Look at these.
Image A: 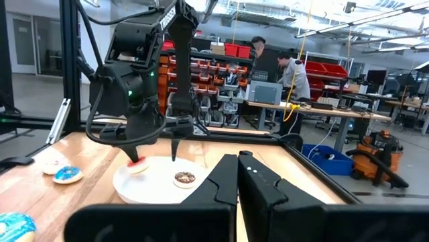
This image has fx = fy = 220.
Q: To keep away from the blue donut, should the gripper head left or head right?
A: Right
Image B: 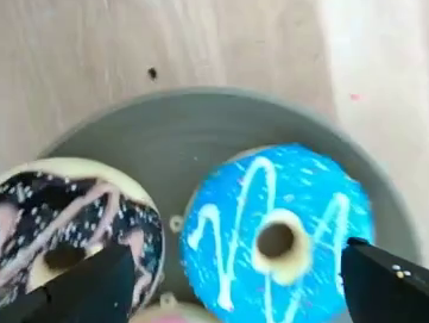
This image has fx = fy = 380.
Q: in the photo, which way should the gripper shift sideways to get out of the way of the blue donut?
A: Left
